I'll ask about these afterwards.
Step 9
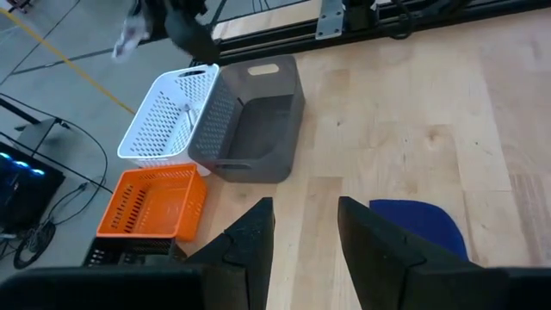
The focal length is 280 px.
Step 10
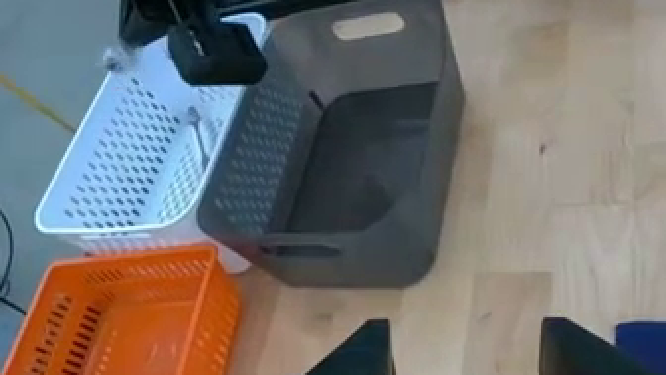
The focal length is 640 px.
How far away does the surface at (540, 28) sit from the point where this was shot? Along the camera's viewing axis, the surface at (540, 28) is 484 mm out.
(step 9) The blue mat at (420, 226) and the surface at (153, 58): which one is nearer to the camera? In the comparison between the blue mat at (420, 226) and the surface at (153, 58), the closer to the camera is the blue mat at (420, 226).
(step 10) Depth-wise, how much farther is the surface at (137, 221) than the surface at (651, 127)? The depth offset of the surface at (137, 221) relative to the surface at (651, 127) is 158 mm.
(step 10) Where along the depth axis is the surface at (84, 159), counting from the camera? The camera sees the surface at (84, 159) at a depth of 516 mm.
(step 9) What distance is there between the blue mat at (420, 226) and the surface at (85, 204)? In the real scene, the blue mat at (420, 226) and the surface at (85, 204) are separated by 2149 mm, point to point.
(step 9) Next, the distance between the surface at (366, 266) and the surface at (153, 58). Measured point to point, the surface at (366, 266) and the surface at (153, 58) are 2993 mm apart.
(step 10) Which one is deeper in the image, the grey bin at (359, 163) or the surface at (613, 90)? Measured from the camera, the farther of the surface at (613, 90) and the grey bin at (359, 163) is the grey bin at (359, 163).
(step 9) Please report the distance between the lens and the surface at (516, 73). The depth of the surface at (516, 73) is 370 mm.
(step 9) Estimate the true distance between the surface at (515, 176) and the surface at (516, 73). A straight line from the surface at (515, 176) to the surface at (516, 73) would be 159 mm long.
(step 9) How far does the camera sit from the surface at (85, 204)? The depth of the surface at (85, 204) is 1870 mm.
